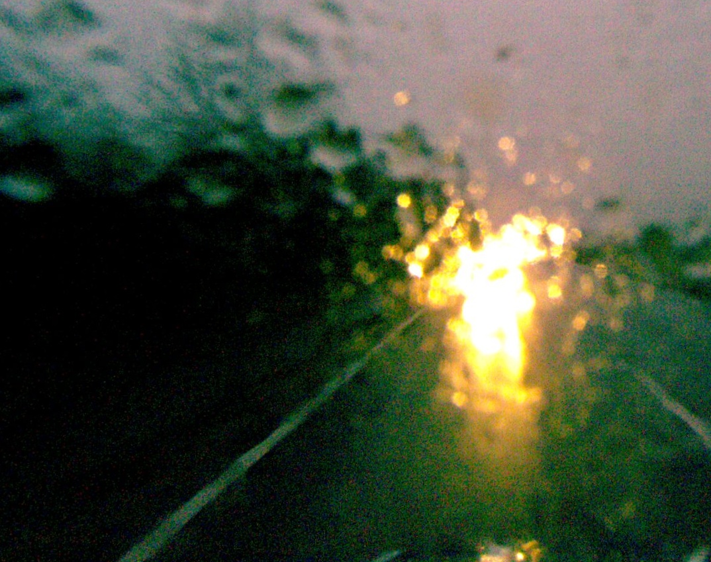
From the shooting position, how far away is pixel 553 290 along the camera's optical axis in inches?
706

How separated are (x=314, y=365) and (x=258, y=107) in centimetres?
1811

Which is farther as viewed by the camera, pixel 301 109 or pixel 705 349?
pixel 301 109

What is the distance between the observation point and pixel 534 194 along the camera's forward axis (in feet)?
8.39

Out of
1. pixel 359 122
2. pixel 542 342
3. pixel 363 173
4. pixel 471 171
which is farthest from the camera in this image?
pixel 471 171

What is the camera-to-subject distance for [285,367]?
990 cm

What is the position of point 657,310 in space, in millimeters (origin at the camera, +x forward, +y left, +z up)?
(12469, -6732, -709)

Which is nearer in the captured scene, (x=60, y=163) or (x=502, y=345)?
(x=502, y=345)

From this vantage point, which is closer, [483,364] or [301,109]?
[483,364]

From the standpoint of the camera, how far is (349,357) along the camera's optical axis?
9.82 metres

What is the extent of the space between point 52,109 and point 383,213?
838 inches

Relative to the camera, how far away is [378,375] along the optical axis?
7.87m

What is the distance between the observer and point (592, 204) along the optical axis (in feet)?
7.55

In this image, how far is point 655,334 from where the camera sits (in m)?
9.23

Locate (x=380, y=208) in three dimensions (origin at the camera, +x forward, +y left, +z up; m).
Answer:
(32.57, -1.45, 3.86)

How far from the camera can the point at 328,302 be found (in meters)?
20.2

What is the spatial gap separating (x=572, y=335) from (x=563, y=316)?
8.12ft

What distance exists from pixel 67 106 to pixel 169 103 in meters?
15.4

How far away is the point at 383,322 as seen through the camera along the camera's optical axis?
1338 cm

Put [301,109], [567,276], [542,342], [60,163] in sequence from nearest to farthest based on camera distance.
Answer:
1. [542,342]
2. [60,163]
3. [567,276]
4. [301,109]

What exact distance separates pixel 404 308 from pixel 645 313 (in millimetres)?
6653

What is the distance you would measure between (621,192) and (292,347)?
9.81 metres

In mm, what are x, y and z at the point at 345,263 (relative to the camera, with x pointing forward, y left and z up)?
(32877, 295, 929)
